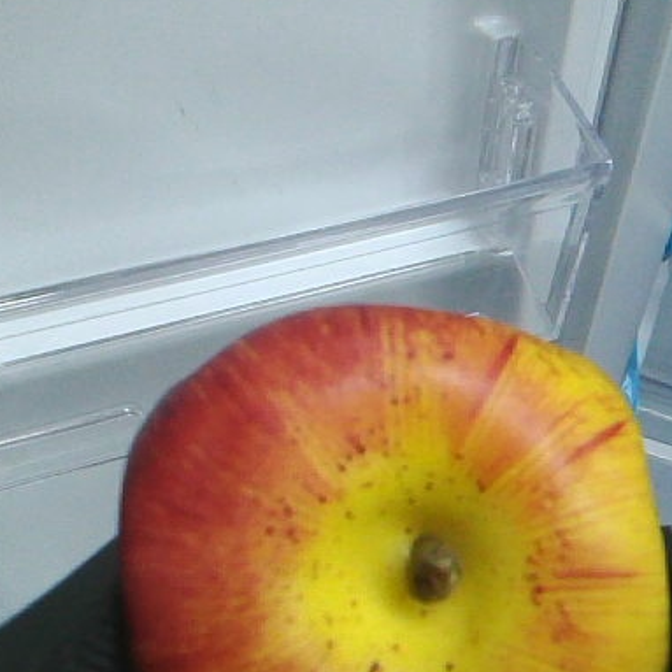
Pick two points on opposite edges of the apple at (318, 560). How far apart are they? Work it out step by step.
Actual size ≈ 5.9 cm
Edges: (121, 560), (664, 560)
Apparent size = 664 - 121 = 543 px
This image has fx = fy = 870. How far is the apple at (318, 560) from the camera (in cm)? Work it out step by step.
Depth = focal length * actual size / apparent size = 870 * 5.9 / 543 = 9.5 cm
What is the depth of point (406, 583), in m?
0.091
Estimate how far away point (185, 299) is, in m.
0.347
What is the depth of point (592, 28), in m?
0.359
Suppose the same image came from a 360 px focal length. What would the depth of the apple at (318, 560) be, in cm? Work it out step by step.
Depth = focal length * actual size / apparent size = 360 * 5.9 / 543 = 3.9 cm
